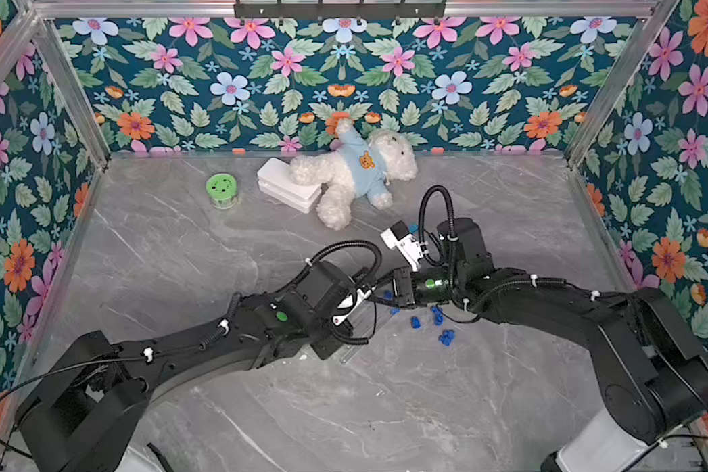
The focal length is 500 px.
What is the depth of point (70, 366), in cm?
44.1
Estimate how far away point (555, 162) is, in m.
1.228
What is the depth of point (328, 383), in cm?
88.2
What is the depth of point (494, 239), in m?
1.078
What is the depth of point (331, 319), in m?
0.754
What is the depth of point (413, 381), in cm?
88.2
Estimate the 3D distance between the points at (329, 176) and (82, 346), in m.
0.702
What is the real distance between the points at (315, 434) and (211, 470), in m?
0.174
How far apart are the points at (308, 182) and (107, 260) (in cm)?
45.2
